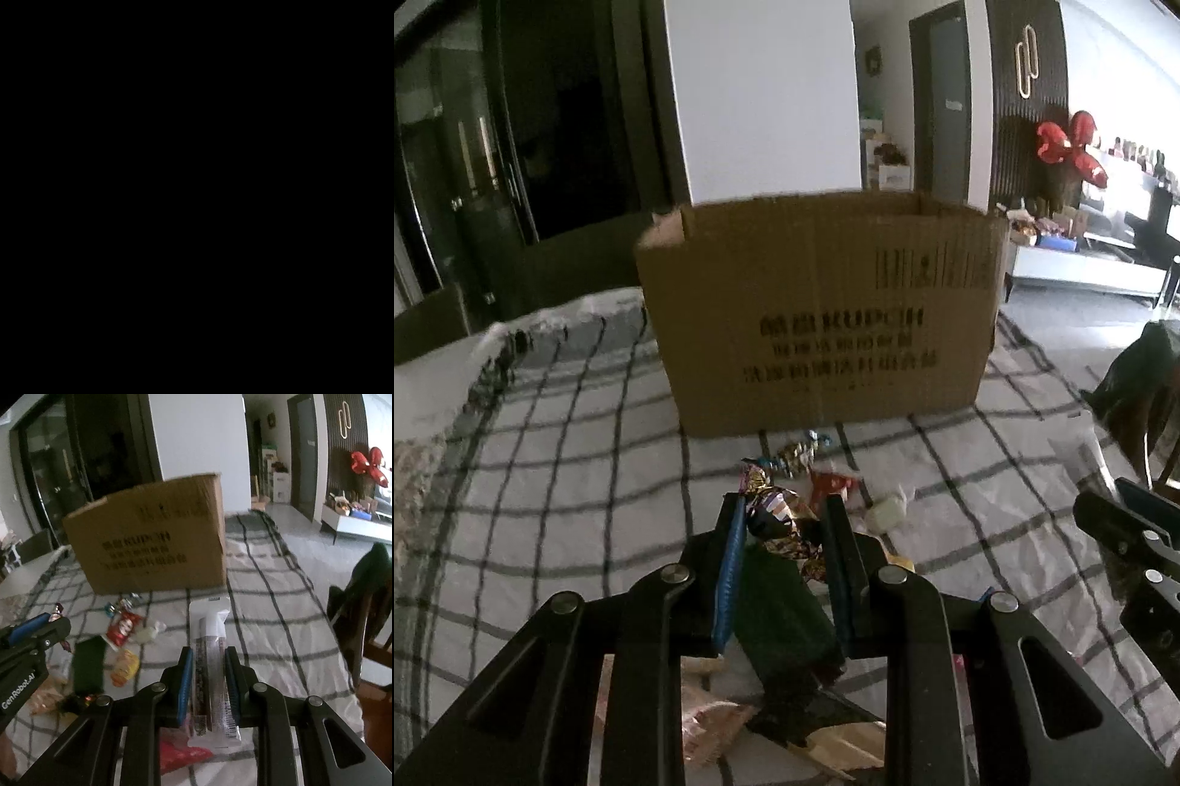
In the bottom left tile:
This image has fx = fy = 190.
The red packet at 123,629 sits 21.8 cm from the camera.
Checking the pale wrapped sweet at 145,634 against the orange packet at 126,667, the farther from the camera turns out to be the pale wrapped sweet.
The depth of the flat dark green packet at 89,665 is 18.9 cm.
